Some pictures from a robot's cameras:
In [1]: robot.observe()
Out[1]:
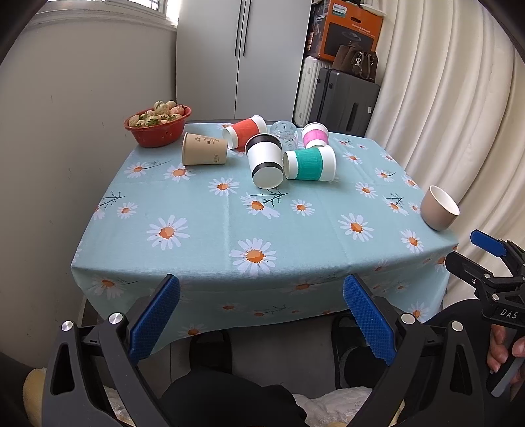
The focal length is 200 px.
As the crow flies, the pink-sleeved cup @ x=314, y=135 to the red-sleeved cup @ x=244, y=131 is 164 mm.
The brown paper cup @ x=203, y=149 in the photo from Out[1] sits 369 mm from the camera.
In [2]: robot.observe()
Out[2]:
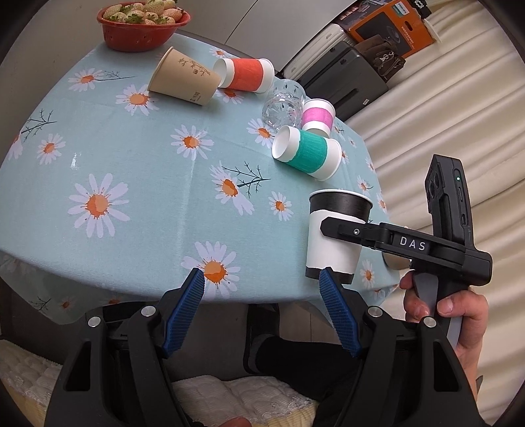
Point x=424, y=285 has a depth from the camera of 139 mm.
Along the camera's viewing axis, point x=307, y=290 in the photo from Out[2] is 250 mm out.
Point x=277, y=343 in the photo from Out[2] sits 471 mm from the camera.
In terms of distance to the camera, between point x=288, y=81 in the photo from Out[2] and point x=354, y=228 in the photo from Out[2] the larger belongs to point x=288, y=81 in the photo from Out[2].
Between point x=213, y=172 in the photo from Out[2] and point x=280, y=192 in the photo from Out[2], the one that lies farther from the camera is point x=280, y=192 in the photo from Out[2].
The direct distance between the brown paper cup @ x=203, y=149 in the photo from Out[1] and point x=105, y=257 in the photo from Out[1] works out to 261 mm.
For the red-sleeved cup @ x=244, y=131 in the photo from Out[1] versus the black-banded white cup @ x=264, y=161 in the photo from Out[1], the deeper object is the red-sleeved cup.
